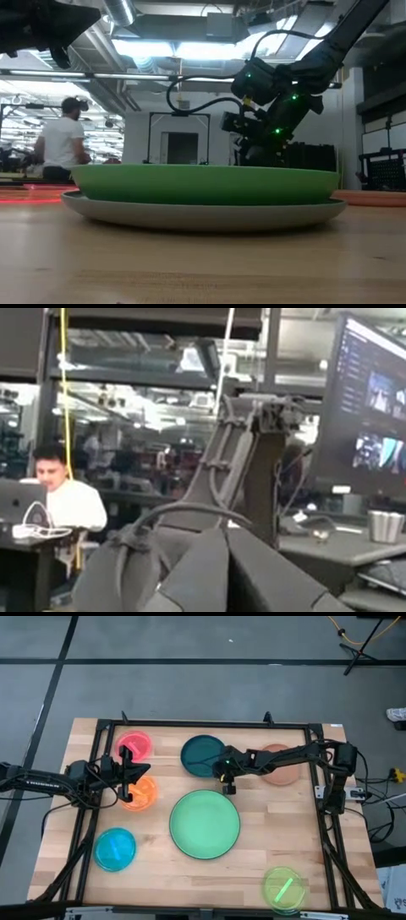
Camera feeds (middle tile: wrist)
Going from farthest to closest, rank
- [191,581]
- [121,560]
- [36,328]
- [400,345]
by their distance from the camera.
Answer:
[36,328] → [400,345] → [121,560] → [191,581]

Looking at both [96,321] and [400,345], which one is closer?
[400,345]

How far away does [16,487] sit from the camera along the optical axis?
229.1cm

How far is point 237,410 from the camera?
0.580m

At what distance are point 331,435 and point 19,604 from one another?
6.039ft

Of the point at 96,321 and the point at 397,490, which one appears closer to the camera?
the point at 397,490

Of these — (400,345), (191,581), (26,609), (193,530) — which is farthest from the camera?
(26,609)

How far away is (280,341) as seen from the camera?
3335 mm

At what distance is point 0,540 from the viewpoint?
6.709ft

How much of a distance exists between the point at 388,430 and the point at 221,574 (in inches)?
48.82

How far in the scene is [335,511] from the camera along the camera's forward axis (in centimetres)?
163.5

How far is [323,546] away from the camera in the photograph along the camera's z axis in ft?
3.963

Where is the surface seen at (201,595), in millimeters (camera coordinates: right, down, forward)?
(0, 20, 72)

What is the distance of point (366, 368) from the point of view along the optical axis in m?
1.117

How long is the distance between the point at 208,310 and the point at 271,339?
432 mm

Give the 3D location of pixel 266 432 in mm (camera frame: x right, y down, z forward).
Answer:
(71, -32, 578)

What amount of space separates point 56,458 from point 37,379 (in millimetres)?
809

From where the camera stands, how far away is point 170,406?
350.7cm

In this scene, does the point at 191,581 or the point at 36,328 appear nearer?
the point at 191,581

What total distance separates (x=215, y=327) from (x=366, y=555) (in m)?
2.430

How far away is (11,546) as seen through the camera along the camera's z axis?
204.8cm

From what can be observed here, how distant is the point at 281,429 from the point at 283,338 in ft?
9.415

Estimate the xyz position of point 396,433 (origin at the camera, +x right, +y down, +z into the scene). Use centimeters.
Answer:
(47.8, -6.5, 127.1)
